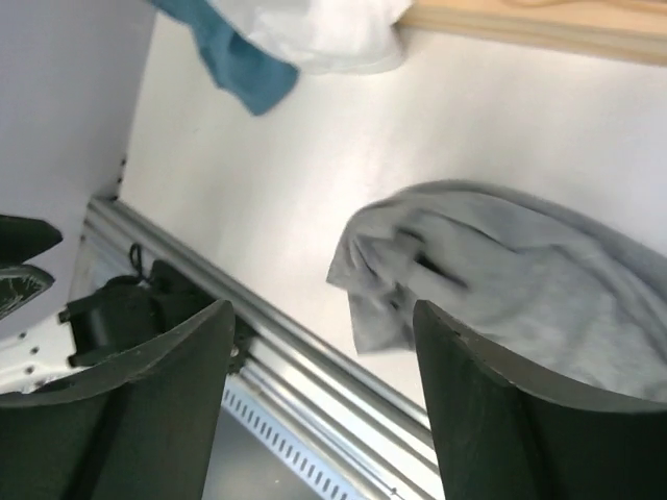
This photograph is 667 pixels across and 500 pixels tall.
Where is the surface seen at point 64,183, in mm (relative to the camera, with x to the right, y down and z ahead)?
(-416, -107, 624)

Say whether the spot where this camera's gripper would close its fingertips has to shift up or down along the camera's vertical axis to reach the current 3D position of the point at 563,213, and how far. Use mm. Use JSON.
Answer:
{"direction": "up", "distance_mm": 50}

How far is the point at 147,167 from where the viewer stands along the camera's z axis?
0.584 meters

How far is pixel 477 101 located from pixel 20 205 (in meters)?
0.633

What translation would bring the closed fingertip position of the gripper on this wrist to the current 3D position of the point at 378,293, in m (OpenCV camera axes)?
(0.038, 0.010, 0.164)

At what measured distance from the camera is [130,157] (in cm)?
60.7

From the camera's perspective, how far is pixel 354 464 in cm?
41.5

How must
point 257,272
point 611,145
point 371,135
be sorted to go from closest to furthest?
1. point 611,145
2. point 371,135
3. point 257,272

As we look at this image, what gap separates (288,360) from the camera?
457mm

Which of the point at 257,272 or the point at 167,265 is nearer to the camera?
the point at 257,272

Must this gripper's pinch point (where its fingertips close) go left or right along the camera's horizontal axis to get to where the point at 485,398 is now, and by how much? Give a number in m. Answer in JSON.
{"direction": "right", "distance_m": 0.035}

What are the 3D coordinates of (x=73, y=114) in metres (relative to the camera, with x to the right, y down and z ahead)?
(-0.379, -0.204, 0.590)

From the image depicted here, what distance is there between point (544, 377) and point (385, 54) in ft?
1.095

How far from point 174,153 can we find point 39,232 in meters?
0.385

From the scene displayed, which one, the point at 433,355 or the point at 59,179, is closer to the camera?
the point at 433,355

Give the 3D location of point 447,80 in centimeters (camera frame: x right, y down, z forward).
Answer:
(9.7, -14.7, 34.5)

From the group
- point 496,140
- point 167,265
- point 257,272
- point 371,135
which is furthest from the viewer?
point 167,265

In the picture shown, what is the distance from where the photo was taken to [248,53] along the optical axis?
16.11 inches

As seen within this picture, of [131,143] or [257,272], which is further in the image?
[131,143]

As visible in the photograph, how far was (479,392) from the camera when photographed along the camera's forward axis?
87 mm

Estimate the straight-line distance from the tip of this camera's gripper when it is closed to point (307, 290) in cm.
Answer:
28.9

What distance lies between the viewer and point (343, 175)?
0.406 meters

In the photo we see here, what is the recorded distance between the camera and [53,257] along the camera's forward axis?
664mm

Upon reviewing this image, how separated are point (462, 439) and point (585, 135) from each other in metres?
0.278

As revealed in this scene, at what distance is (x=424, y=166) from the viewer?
1.182 feet

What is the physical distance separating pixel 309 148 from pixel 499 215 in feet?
0.717

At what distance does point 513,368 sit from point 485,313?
21.0 cm
